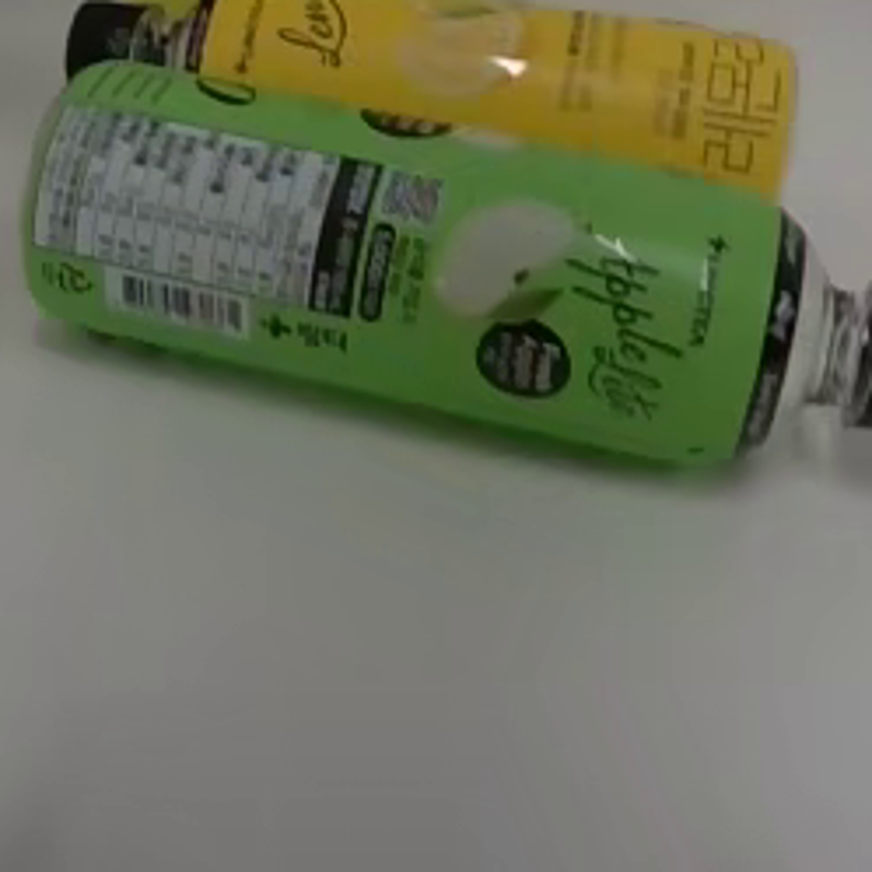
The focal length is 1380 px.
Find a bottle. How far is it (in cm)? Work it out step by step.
Location: (485, 278)
Edges: (473, 414), (530, 144)
Apparent size = sqrt((530 - 473)^2 + (414 - 144)^2) = 276 px
True size ≈ 5.9 cm
Depth = focal length * true size / apparent size = 1380 * 5.9 / 276 = 29.5 cm
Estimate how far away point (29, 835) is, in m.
0.208
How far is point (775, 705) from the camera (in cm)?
24.8
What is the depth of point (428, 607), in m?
0.261
